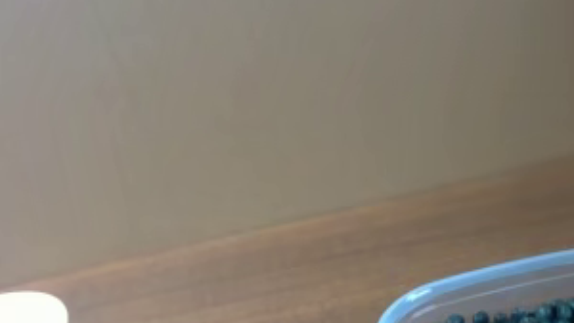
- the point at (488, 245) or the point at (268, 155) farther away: The point at (268, 155)
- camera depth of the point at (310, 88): 594mm
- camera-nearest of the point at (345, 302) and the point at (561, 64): The point at (345, 302)
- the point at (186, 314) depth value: 535mm
